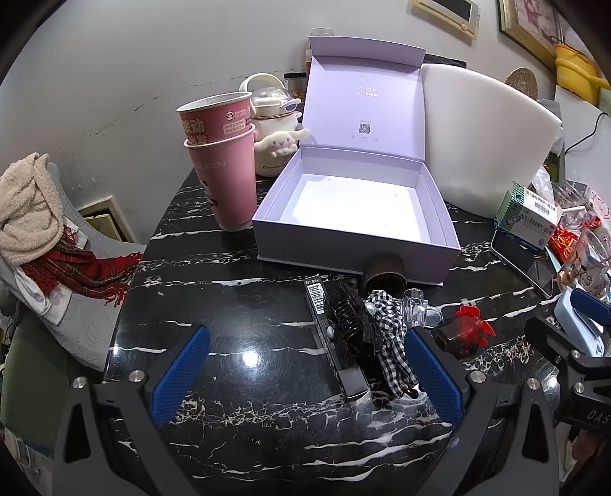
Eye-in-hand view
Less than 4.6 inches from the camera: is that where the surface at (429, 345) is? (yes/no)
Yes

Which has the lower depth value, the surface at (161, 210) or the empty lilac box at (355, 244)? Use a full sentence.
From the camera's viewpoint, the closer of the surface at (161, 210) and the empty lilac box at (355, 244) is the empty lilac box at (355, 244).

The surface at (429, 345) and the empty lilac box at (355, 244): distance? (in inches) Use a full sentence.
The distance separating the surface at (429, 345) and the empty lilac box at (355, 244) is roughly 6.0 inches.

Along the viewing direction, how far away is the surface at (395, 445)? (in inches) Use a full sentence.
The picture puts the surface at (395, 445) at a depth of 5.3 inches.

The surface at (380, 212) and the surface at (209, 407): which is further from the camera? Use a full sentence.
Comparing the surface at (209, 407) and the surface at (380, 212), the more distant object is the surface at (380, 212).

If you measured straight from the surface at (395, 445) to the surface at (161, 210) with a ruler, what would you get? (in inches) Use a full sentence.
The vector from the surface at (395, 445) to the surface at (161, 210) has a length of 35.2 inches.

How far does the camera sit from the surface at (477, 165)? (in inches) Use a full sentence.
The camera sees the surface at (477, 165) at a depth of 11.4 inches.

